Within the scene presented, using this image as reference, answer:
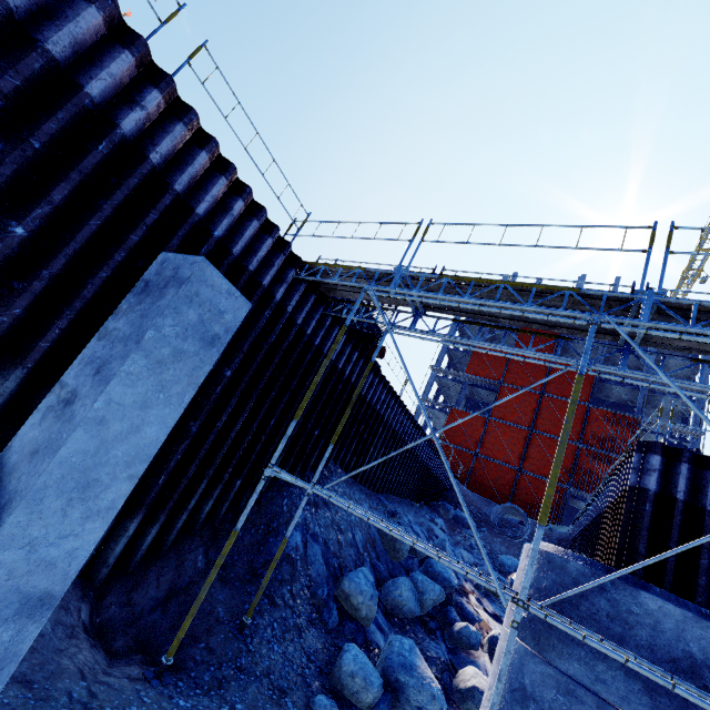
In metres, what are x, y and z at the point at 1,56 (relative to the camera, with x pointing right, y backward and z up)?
(-4.11, -4.13, 3.48)

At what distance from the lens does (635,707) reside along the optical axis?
4.61 metres

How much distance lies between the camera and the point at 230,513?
855 cm

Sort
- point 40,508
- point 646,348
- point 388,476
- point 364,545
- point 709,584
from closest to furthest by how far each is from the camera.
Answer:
point 40,508 → point 709,584 → point 364,545 → point 388,476 → point 646,348

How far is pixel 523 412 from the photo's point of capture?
35.1 m

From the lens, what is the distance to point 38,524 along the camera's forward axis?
2.18 meters

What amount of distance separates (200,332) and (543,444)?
3655cm

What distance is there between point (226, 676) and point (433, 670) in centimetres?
563

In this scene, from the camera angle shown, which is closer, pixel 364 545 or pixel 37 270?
pixel 37 270

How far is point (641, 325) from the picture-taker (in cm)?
494

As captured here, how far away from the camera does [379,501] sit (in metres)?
14.9

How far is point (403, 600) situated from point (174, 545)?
650 centimetres

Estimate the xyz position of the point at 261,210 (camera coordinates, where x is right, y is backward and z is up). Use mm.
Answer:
(-1957, -7410, 3022)

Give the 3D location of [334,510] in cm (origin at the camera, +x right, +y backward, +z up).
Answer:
(-62, -1073, -471)

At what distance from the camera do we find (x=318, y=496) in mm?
10586

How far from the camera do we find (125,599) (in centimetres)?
637

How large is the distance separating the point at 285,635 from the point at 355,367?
724 cm

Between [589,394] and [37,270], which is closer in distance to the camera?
[37,270]

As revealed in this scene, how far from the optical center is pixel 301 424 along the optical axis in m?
10.3

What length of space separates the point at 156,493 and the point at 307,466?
467 centimetres

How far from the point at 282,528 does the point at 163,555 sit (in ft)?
8.87

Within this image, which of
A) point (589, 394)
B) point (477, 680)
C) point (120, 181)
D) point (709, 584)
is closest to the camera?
point (120, 181)

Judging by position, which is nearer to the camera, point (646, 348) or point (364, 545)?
point (364, 545)
